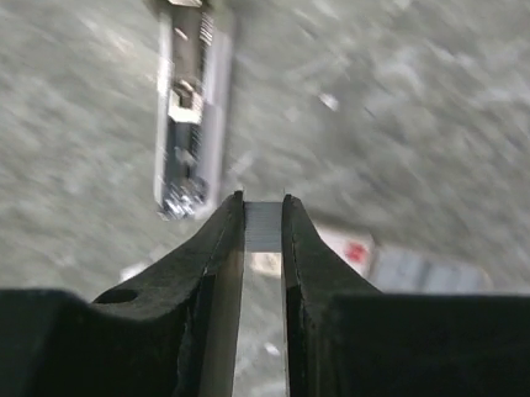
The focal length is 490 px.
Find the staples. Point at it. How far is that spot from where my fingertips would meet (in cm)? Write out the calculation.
Where the fingertips would meet: pixel (262, 208), depth ≈ 14.9 cm
Staples: pixel (263, 228), depth ≈ 14.7 cm
Ahead = object depth - fingertip depth = 14.7 - 14.9 = -0.2 cm
Right of the fingertips ≈ 0.0 cm
Down from the fingertips ≈ 0.6 cm
Total distance = √(ahead² + right² + down²) = √((-0.2)² + 0.0² + 0.6²) = 0.6 cm
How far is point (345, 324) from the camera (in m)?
0.033
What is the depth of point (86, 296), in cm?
26.3
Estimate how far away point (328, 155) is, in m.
0.238
